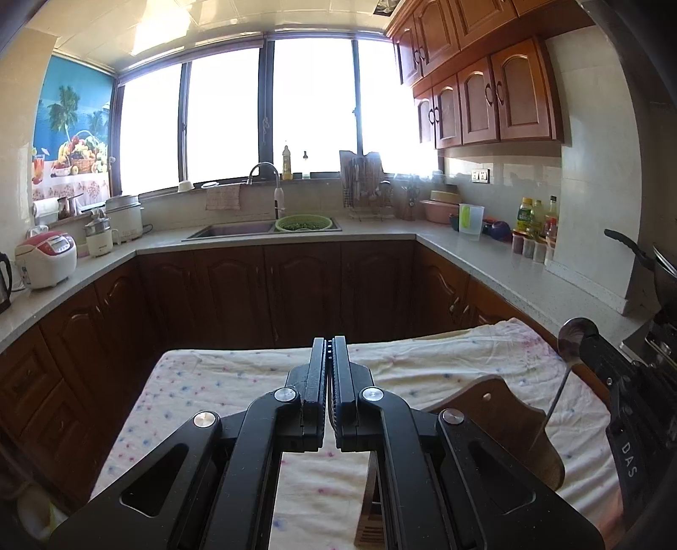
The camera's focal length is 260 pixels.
camera to pixel (x=400, y=244) distance pls
Answer: Looks like 46.9 in.
camera to pixel (x=458, y=193) distance pls
Answer: Looks like 63.6 in.
camera to pixel (x=428, y=262) distance pls
Answer: Looks like 41.7 in.
camera to pixel (x=141, y=411) distance pls
Answer: Looks like 11.4 in.
camera to pixel (x=303, y=179) distance pls
Answer: Looks like 62.3 in.
camera to pixel (x=135, y=275) distance pls
Answer: Looks like 43.2 in.
What is the depth value of pixel (x=416, y=266)?
Answer: The camera is 46.4 in from pixel (x=416, y=266).
How far off is pixel (x=428, y=262) from pixel (x=303, y=179)?
Answer: It comes to 37.9 in.
